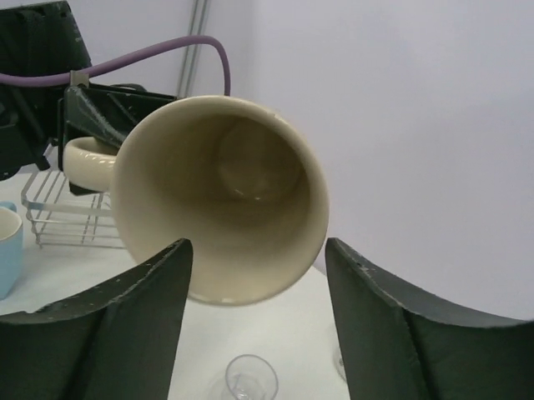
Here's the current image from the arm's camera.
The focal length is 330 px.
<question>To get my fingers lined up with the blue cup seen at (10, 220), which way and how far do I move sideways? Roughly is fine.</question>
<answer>Left 33 centimeters.</answer>
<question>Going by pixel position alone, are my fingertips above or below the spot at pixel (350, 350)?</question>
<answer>Above.</answer>
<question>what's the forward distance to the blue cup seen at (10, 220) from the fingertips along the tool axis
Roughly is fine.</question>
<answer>17 centimeters.</answer>
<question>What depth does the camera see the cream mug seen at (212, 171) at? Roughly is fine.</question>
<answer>20 centimeters.</answer>
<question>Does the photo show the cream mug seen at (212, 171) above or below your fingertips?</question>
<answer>Above.</answer>
